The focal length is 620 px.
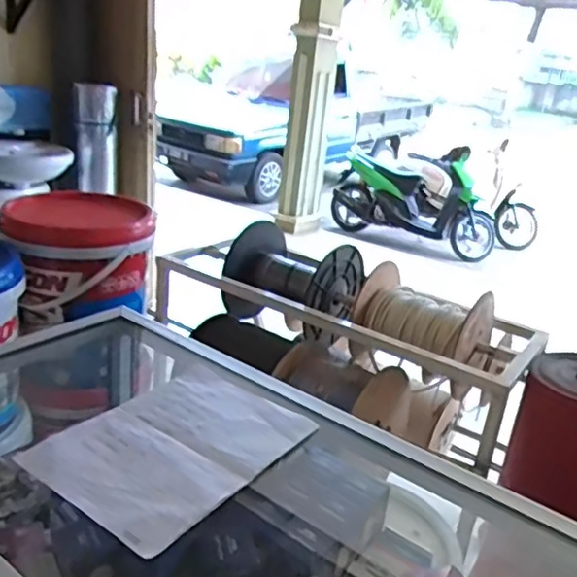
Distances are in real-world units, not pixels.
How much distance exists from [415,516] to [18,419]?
0.799 meters

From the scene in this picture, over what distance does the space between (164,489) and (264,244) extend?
1.304m

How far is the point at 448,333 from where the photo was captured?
1.473 m

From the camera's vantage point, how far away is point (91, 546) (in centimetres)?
58.9

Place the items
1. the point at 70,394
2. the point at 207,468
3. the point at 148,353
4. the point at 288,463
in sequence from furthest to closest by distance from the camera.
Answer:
the point at 70,394 > the point at 148,353 > the point at 288,463 > the point at 207,468

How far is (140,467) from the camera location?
22.60 inches

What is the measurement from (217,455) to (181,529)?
110mm

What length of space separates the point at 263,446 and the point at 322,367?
2.770ft

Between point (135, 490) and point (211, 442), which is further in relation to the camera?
point (211, 442)

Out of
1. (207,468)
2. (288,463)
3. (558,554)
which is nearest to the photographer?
(207,468)

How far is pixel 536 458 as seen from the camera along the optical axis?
4.604 feet

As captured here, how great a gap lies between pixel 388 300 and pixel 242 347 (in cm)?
42.0

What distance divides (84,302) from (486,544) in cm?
115.5

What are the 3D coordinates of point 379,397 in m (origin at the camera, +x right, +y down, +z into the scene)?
(0.221, 0.266, 1.499)

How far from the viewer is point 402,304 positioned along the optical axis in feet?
4.981

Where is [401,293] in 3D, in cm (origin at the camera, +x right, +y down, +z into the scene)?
(28.6, 1.3, 155.4)

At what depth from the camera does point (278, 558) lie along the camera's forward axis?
616 mm

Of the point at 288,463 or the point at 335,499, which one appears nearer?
the point at 335,499

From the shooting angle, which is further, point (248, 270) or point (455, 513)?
point (248, 270)

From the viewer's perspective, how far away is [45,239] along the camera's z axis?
122.9cm

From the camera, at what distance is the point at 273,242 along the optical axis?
1852mm

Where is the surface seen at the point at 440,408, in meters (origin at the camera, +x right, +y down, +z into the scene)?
(0.506, 0.399, 2.048)

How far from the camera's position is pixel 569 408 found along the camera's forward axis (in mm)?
1363
